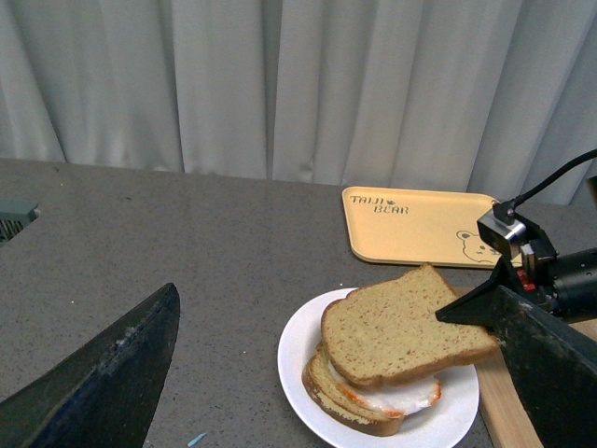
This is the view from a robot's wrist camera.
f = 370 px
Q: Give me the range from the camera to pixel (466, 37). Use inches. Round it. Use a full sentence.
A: In this image, the depth of pixel (466, 37) is roughly 24 in.
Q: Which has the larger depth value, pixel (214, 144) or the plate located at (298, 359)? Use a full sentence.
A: From the camera's viewpoint, the farther of pixel (214, 144) and the plate located at (298, 359) is pixel (214, 144).
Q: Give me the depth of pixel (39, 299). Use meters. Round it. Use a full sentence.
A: From where the picture was taken, pixel (39, 299) is about 0.46 m away.
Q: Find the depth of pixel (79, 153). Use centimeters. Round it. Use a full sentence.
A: Relative to the camera, pixel (79, 153) sits at a depth of 78 cm.
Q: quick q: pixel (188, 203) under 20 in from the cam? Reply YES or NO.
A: NO
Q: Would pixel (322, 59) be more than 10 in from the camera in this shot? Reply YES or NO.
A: YES
